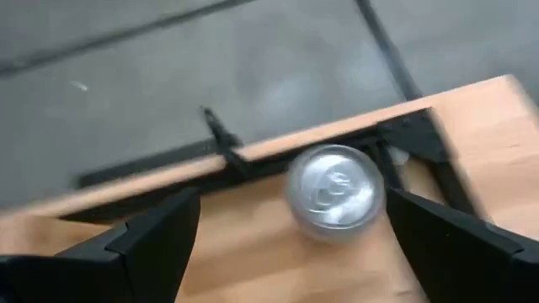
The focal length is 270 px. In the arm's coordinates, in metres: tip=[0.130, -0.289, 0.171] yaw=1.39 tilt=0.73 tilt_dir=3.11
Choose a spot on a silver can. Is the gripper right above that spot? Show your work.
Silver can: at (335, 198)
Spot straight below the gripper: (306, 218)
Error right in the image ≈ 0.019 m
Error up in the image ≈ 0.013 m
Image right, in the arm's axes = (cos(yaw), sin(yaw)) = (cos(1.39), sin(1.39)) = (0.180, 0.984)
Image up, in the arm's axes = (-sin(yaw), cos(yaw)) = (-0.984, 0.180)
Move = error right × image right + error up × image up = 0.019 × (0.180, 0.984) + 0.013 × (-0.984, 0.180) = (-0.009, 0.021) m
Target = tip + move = (0.130, -0.289) + (-0.009, 0.021) = (0.121, -0.268) m
Distance to move = √((-0.009)² + 0.021²) = 0.023 m
Lined up (within 0.02 m)? 0.023 ≥ 0.02, so no
